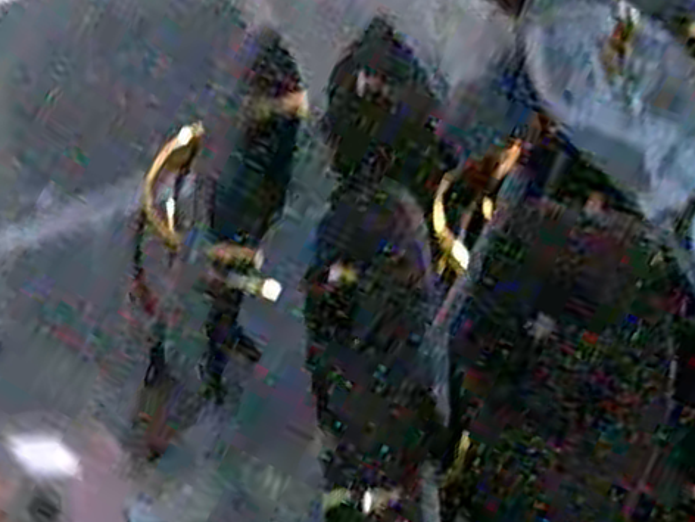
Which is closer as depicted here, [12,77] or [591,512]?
[591,512]

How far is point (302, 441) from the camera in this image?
0.60 meters

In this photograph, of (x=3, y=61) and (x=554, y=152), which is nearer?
(x=554, y=152)

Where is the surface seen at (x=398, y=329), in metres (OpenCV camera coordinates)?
(0.028, 0.039, 0.603)

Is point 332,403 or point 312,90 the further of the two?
point 312,90

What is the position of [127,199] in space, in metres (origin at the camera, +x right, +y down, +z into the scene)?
(-0.141, -0.039, 0.662)

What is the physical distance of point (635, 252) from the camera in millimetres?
570

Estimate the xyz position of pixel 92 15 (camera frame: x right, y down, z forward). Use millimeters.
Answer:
(-186, -179, 758)

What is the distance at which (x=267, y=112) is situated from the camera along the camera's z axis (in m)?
0.68

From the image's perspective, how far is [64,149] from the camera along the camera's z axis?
2.241 feet

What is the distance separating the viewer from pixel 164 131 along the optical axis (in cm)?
68.2

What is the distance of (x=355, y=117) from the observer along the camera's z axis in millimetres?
673

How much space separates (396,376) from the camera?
598mm

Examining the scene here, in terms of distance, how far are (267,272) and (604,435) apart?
0.686 ft

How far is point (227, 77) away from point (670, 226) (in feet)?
0.99

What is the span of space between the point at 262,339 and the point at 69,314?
0.388 ft

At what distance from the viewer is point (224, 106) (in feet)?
2.25

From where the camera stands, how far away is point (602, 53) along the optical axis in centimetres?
58.5

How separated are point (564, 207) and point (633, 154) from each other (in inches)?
1.68

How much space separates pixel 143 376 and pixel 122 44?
25.7cm

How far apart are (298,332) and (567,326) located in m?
0.15
